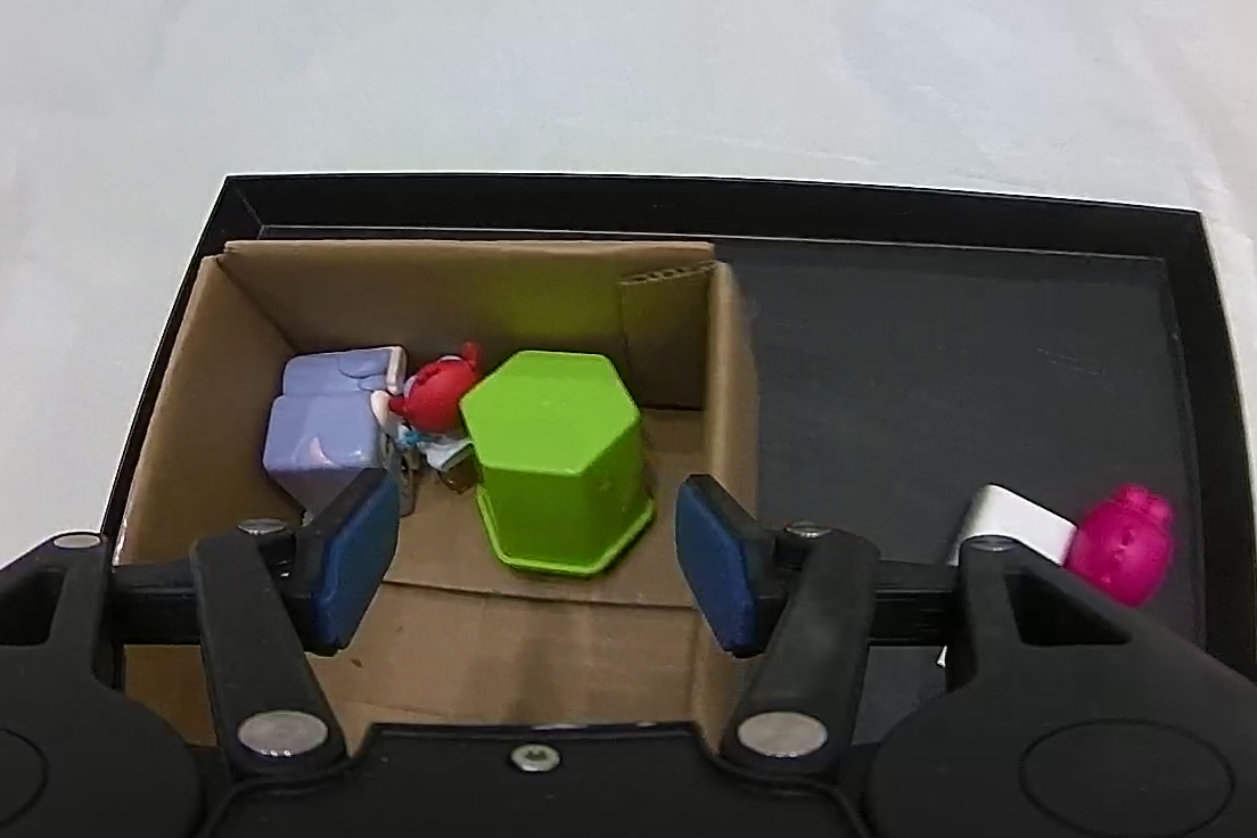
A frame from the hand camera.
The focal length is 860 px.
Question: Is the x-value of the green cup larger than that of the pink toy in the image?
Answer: no

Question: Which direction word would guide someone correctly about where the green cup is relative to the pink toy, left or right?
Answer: left

